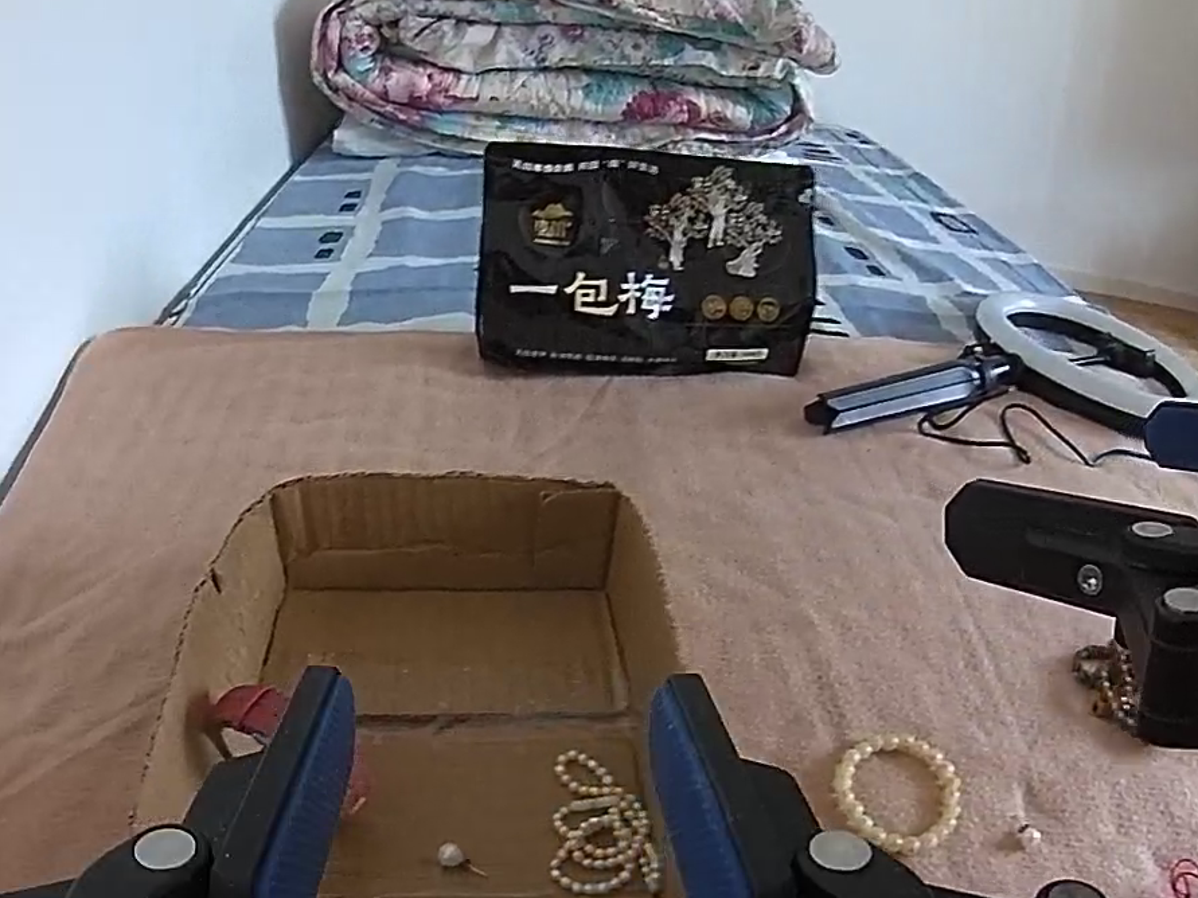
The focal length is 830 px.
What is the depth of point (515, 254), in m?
0.525
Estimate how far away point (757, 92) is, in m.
1.072
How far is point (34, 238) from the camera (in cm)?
48.4
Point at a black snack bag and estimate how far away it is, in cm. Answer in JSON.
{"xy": [615, 261], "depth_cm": 53.3}
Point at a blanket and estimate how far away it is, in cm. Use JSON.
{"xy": [541, 36], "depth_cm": 102.1}
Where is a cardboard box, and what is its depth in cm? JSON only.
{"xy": [495, 619], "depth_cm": 37.2}
